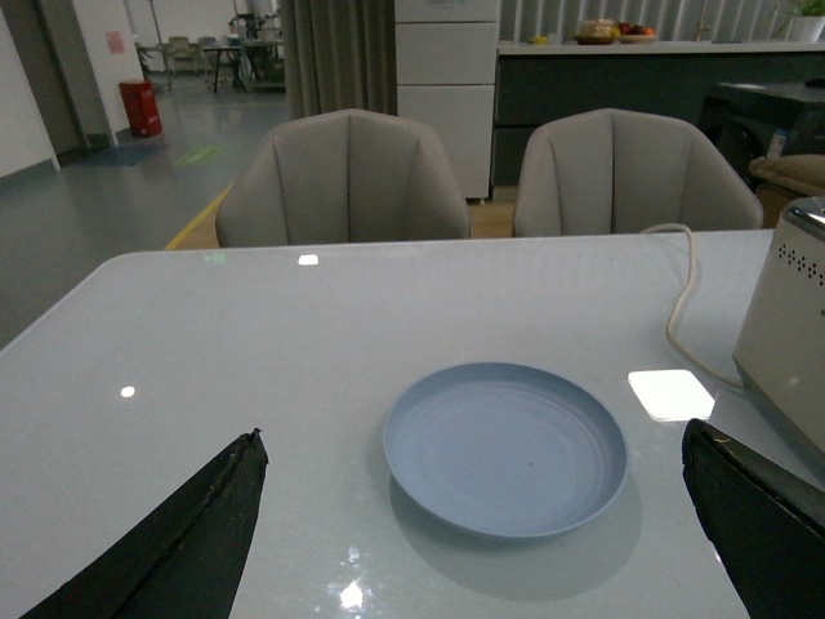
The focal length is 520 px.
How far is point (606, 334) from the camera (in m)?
0.597
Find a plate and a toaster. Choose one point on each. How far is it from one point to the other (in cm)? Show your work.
Plate: pixel (505, 450), depth ≈ 43.5 cm
Toaster: pixel (780, 344), depth ≈ 44.5 cm
Gap across the image ≈ 25.8 cm
Depth gap = 44.5 - 43.5 = 1.0 cm
Straight-line distance = sqrt(gap across the image^2 + depth gap^2) = sqrt(25.8^2 + 1.0^2) = 25.8 cm
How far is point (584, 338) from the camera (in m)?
0.593
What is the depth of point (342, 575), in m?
0.345
